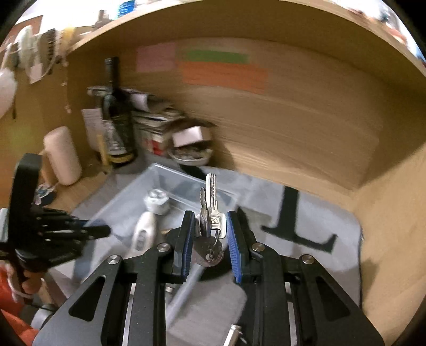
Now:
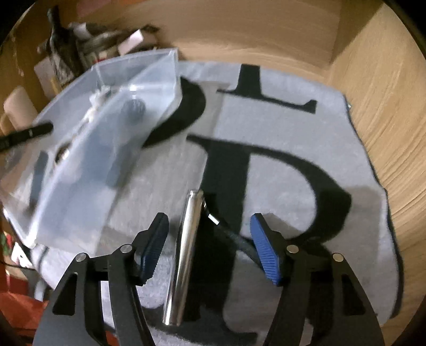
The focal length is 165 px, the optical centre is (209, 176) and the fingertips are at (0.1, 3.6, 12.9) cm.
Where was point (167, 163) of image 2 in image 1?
[217, 298]
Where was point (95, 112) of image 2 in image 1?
[152, 222]
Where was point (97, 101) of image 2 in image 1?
[153, 207]
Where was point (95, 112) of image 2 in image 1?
[152, 221]
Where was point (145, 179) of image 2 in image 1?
[200, 308]
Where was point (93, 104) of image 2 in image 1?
[148, 206]
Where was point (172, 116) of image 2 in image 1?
[225, 256]
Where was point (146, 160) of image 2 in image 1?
[201, 291]
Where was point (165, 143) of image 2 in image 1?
[217, 280]
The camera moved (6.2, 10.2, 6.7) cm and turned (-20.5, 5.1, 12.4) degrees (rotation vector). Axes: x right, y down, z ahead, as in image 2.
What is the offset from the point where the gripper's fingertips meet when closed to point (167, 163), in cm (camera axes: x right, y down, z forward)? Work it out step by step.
In image 1: (217, 298)
Lens distortion: too large to triangulate
Depth by eye ≈ 15.9 cm
Right of the camera = (x − centre x) × depth ÷ focal length = (167 − 209) × 15.9 ÷ 165 = -4.0 cm
Down from the camera = (y − centre y) × depth ÷ focal length = (163 − 176) × 15.9 ÷ 165 = -1.3 cm
From the fingertips = (right, down, depth) − fingertips = (-4.0, -1.3, 15.9) − (0.1, 3.6, 12.9) = (-4.1, -4.9, 3.0) cm
Is that point where the fingertips would close? no
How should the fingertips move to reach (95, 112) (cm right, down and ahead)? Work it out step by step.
In image 1: (152, 222)
Lens distortion: too large to triangulate
Depth by eye ≈ 18.8 cm
Right of the camera ≈ -17.0 cm
Down from the camera ≈ -9.5 cm
From the fingertips = (right, down, depth) − fingertips = (-17.0, -9.5, 18.8) − (0.1, 3.6, 12.9) = (-17.1, -13.1, 5.9) cm
Is that point where the fingertips would close? no
